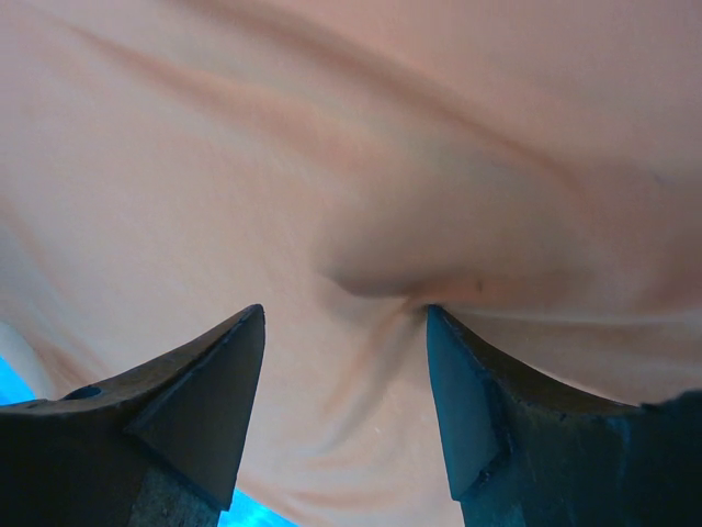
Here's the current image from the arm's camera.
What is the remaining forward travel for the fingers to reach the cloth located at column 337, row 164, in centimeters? 2.9cm in the pointing direction.
